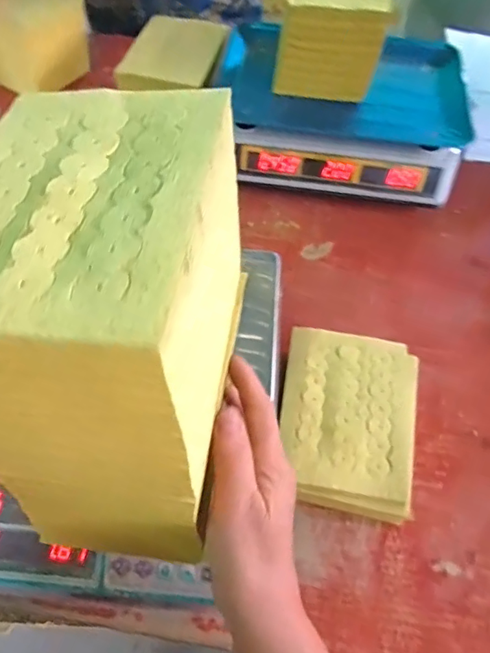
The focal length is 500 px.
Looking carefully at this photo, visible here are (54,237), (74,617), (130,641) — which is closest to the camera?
(54,237)

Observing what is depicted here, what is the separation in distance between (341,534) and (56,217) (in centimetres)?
38.6

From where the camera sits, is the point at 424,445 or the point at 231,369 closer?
the point at 231,369

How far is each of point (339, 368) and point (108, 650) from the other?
110.1cm

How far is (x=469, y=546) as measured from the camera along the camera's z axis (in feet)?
1.51

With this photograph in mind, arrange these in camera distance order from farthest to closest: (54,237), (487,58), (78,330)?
1. (487,58)
2. (54,237)
3. (78,330)

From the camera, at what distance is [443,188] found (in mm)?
655

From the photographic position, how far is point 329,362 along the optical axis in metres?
0.49

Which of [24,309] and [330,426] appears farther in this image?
[330,426]

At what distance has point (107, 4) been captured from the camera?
1.04 m

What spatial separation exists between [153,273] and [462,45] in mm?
801

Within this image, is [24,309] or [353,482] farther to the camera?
[353,482]

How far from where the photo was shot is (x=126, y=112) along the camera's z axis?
256 mm

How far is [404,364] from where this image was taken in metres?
0.49

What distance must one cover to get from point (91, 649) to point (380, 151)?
4.131ft

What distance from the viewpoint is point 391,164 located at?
0.64 m

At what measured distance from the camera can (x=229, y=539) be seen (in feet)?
0.91

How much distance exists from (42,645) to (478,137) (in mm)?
1391

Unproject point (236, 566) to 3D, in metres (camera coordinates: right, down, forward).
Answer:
(-0.004, 0.133, 0.276)

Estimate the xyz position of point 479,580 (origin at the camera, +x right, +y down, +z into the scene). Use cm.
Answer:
(20.8, 22.5, 44.2)

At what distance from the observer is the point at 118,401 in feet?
0.65

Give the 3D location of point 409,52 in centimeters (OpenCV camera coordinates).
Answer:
(23.9, -39.8, 72.7)

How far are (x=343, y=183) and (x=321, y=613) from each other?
506 millimetres
